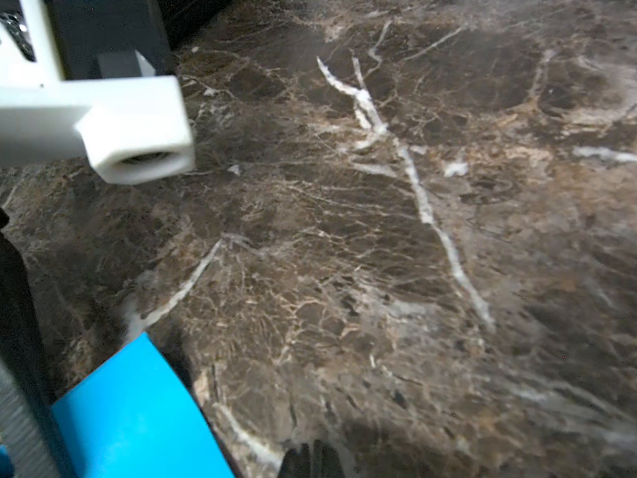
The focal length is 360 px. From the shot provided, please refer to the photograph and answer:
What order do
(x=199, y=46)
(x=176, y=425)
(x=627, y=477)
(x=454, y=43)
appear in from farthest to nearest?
(x=199, y=46) → (x=454, y=43) → (x=176, y=425) → (x=627, y=477)

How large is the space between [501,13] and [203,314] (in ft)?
0.67

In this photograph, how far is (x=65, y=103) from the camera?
0.09m

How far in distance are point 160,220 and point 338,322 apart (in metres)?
0.10

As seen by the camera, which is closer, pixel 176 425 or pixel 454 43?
pixel 176 425

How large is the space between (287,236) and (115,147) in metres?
0.07

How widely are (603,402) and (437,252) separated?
0.06 metres

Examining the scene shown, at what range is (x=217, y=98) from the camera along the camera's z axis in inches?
8.60

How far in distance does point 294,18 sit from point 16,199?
0.682 ft

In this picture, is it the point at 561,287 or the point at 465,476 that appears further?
the point at 561,287

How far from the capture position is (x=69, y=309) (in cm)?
15.3

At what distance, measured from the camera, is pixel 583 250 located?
11.6 cm

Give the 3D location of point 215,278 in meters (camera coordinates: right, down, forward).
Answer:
(-0.042, 0.015, 0.144)

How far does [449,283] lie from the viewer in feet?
0.40

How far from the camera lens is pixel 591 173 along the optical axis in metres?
0.13

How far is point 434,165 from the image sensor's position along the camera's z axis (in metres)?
0.15

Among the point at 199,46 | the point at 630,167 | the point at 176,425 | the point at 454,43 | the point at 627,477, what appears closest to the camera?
the point at 627,477

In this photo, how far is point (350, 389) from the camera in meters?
0.11

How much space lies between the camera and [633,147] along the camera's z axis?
0.13 metres

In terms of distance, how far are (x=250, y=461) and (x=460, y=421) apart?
6.1cm

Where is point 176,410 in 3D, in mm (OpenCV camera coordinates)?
(-45, 50, 108)

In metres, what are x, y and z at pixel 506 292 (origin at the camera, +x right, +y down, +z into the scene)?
(0.059, 0.016, 0.115)
